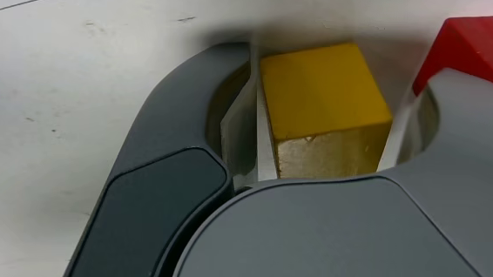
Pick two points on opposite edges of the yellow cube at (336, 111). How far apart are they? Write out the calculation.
Actual span ≈ 3.8 cm
Edge pixels: (269, 122), (386, 103)
Apparent span = √((386 - 269)² + (122 - 103)²) = 119 px
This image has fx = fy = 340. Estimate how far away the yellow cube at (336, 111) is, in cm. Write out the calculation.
Distance = focal length × actual span / apparent span = 340 × 3.8 / 119 = 10.9 cm
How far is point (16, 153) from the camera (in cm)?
15.7
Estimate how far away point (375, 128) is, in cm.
10.7
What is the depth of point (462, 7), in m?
0.123
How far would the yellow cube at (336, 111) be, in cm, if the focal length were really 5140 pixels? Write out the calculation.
Distance = focal length × actual span / apparent span = 5140 × 3.8 / 119 = 164.1 cm
